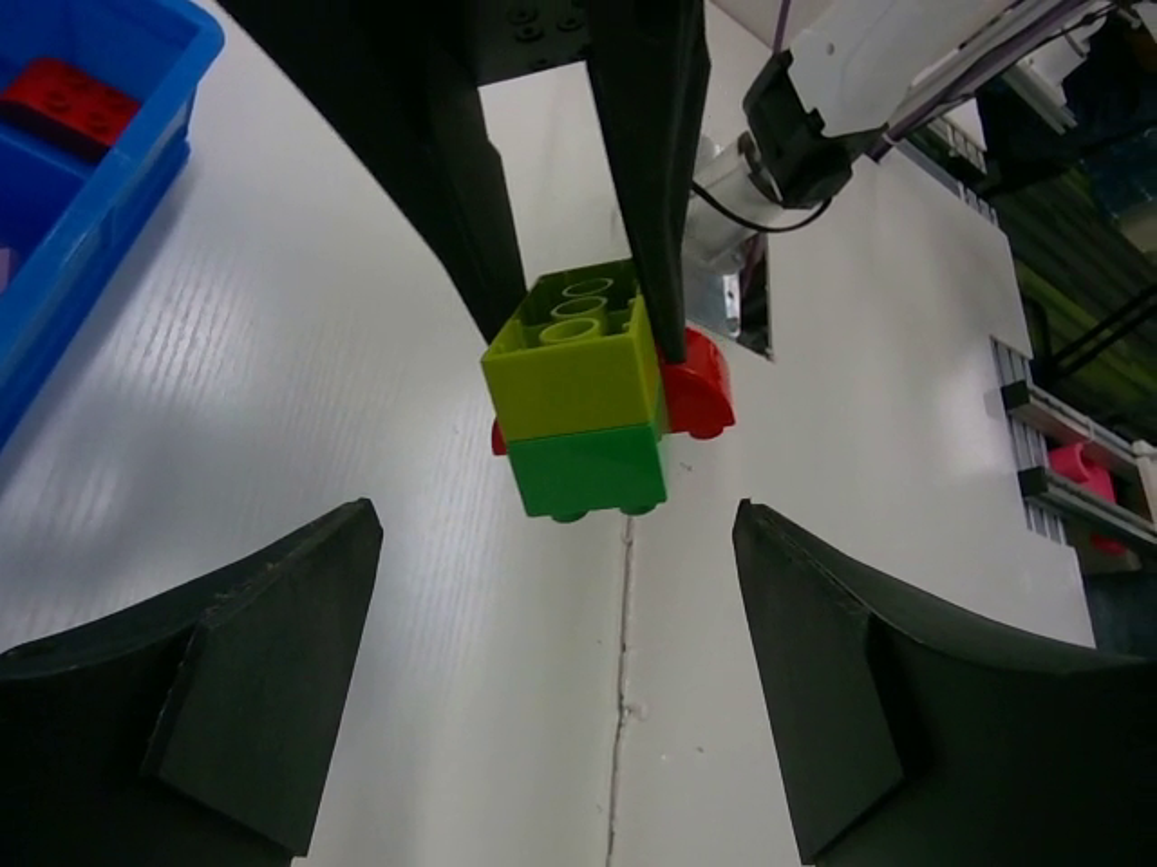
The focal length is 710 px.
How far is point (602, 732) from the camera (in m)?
0.39
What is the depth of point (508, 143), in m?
0.50
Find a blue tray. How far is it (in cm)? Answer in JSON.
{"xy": [75, 215], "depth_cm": 24.8}
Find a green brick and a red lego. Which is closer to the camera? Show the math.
Green brick: at (575, 474), depth ≈ 15.0 cm
Red lego: at (55, 100), depth ≈ 31.5 cm
Depths: 15.0 < 31.5
Closer to the camera: green brick
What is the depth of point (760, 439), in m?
0.54
